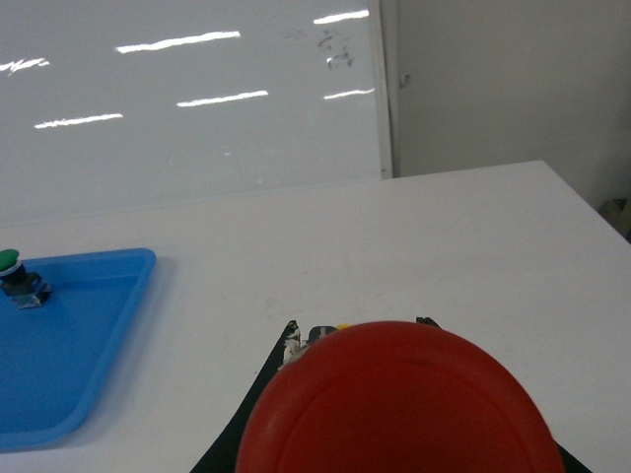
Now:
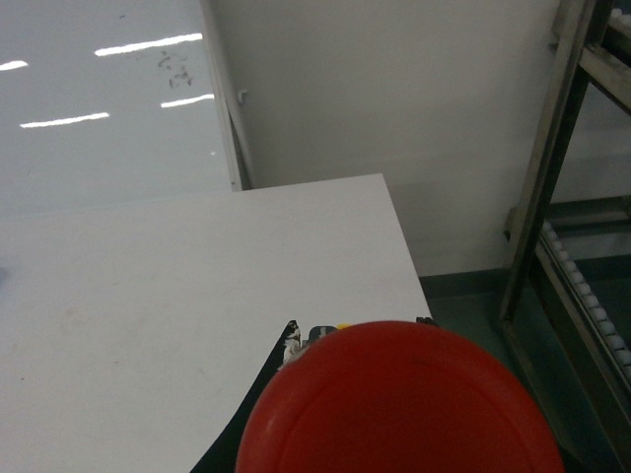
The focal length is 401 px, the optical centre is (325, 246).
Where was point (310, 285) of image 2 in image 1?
[527, 270]
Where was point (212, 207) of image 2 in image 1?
[370, 193]
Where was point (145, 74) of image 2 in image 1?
[306, 53]
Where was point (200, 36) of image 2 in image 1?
[366, 14]
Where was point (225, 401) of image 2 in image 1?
hidden
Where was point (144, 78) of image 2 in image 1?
[304, 57]
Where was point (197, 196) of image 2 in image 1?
[346, 182]
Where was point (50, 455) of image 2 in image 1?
hidden
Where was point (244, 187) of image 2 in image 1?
[393, 174]
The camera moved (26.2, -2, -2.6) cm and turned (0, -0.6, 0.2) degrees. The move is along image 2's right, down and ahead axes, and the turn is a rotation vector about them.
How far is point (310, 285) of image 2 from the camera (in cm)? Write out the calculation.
Same point in image 1: (527, 270)
Lens distortion: small
With the camera's turn undone = (527, 270) rotated by (0, 0.6, -0.2) degrees = (532, 269)
Disparity in x = 532 - 310 = 222 px
Pixels from centre = 532 - 325 = 207 px
Depth = (focal length * move right - pixels from centre * move ahead) / disparity = (401 * 26.2 - 207 * (-2.6)) / 222 = (10506.2 - (-538.2)) / 222 = 11044.4 / 222 = 49.7 cm
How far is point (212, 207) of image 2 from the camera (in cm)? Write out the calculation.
Same point in image 1: (370, 193)
Lens distortion: small
With the camera's turn undone = (370, 193) rotated by (0, 0.6, -0.2) degrees = (374, 193)
Disparity in x = 374 - 212 = 162 px
Pixels from centre = 374 - 325 = 49 px
Depth = (focal length * move right - pixels from centre * move ahead) / disparity = (401 * 26.2 - 49 * (-2.6)) / 162 = (10506.2 - (-127.4)) / 162 = 10633.6 / 162 = 65.6 cm
